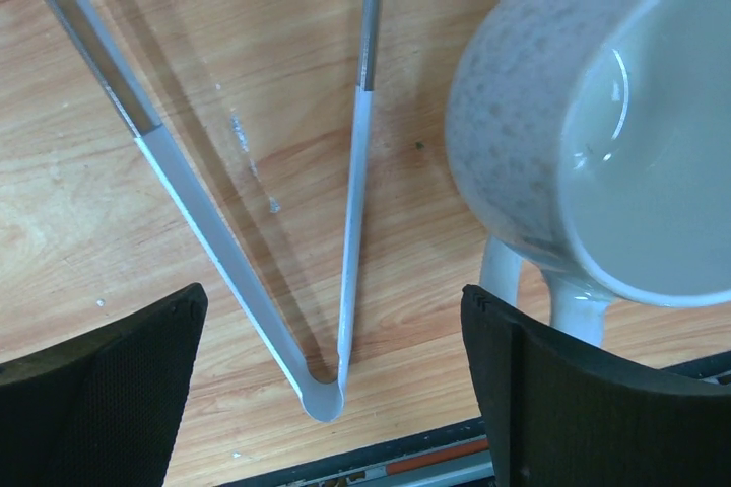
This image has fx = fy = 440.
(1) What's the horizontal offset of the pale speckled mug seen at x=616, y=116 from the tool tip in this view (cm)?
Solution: Should be 10.9 cm to the right.
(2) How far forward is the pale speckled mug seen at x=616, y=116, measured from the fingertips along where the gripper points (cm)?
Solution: 6.4 cm in the pointing direction.
